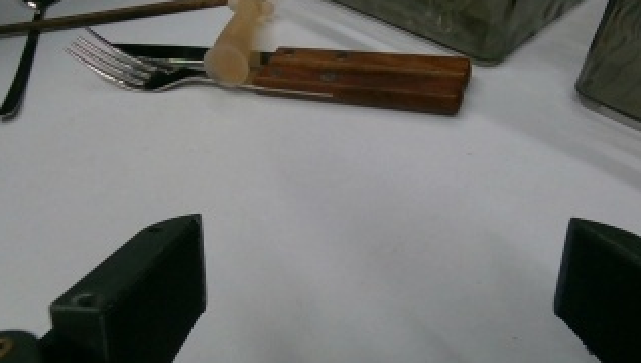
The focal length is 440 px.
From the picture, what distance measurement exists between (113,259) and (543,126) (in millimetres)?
172

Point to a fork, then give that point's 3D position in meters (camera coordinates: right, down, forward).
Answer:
(125, 61), at (-0.109, -0.067, 0.254)

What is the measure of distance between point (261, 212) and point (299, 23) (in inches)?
5.63

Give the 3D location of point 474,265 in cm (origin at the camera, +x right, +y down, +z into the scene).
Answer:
(5.1, 2.8, 14.2)

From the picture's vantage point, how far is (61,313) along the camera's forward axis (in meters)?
0.058

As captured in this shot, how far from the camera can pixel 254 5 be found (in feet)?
0.865

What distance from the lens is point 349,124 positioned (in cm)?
19.8

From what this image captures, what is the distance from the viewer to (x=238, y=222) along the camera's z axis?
16.8 cm

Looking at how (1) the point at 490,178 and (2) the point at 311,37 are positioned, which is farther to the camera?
(2) the point at 311,37

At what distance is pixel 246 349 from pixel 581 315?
0.093 metres

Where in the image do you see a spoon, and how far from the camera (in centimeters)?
(35,1), 32.1 centimeters

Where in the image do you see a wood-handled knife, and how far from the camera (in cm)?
(363, 75), 20.6 cm

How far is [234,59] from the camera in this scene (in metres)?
0.214

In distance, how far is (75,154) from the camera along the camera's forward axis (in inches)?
8.24

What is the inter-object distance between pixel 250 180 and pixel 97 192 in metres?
0.067

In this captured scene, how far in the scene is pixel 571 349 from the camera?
120mm

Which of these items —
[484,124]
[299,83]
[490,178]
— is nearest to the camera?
[490,178]

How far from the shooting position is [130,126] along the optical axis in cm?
21.8

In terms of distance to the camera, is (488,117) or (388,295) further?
(488,117)

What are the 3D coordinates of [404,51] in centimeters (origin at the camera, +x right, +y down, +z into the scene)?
(4.4, -6.7, 23.0)
